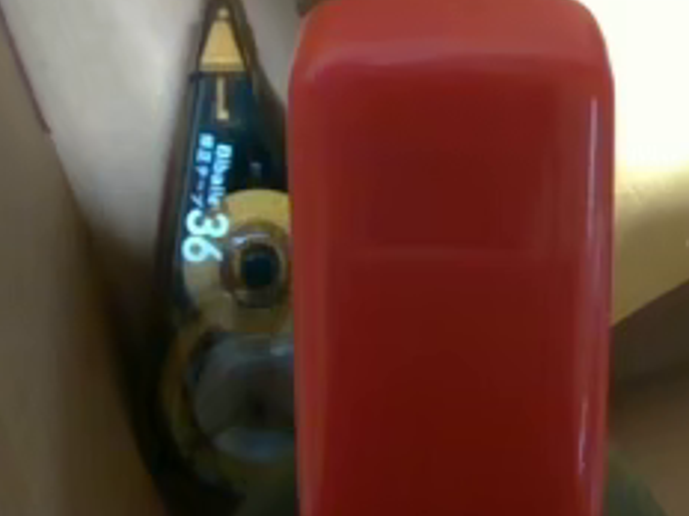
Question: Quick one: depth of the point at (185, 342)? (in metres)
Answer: around 0.191 metres

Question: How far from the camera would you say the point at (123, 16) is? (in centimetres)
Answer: around 18.5 centimetres

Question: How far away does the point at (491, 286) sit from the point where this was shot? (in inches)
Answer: around 2.5 inches

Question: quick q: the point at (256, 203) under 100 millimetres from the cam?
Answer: no

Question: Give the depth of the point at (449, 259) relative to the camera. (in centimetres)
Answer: around 6.4 centimetres

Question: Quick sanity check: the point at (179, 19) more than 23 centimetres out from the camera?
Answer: no

